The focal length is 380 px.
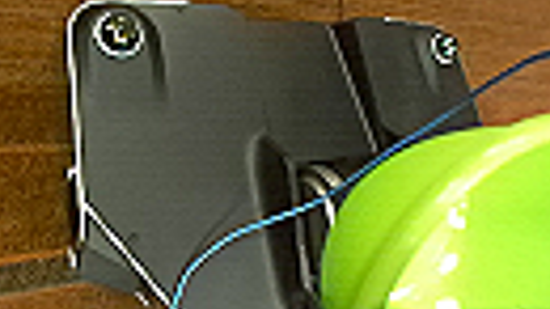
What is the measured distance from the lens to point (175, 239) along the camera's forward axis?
40.6 cm

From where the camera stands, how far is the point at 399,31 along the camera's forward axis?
65.4 cm

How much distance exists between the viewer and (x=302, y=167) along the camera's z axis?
445mm

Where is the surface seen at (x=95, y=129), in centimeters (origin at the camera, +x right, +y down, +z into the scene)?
(-19.4, -2.7, 40.6)

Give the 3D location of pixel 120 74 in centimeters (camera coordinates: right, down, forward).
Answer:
(-17.7, -9.2, 43.1)

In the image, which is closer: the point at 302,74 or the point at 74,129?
the point at 74,129

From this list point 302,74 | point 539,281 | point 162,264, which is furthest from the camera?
point 302,74

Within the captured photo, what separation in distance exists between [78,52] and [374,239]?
1.349 ft

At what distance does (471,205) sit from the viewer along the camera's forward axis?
0.147 m

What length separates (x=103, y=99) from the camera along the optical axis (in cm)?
41.6

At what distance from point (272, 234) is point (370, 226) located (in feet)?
1.069

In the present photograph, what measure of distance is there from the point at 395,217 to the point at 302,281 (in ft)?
1.090

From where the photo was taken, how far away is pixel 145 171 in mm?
415

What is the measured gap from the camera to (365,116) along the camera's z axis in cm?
59.9

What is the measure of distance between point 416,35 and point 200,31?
1.262 ft

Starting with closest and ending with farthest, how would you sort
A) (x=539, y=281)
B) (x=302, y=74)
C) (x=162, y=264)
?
(x=539, y=281), (x=162, y=264), (x=302, y=74)

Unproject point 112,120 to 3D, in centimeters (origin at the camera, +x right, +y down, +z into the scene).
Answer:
(-18.0, -3.7, 41.5)

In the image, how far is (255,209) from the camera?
44.5 cm

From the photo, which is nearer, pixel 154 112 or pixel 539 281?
pixel 539 281

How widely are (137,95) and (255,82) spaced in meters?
0.151

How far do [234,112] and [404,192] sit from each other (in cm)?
37.2

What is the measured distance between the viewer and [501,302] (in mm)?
147
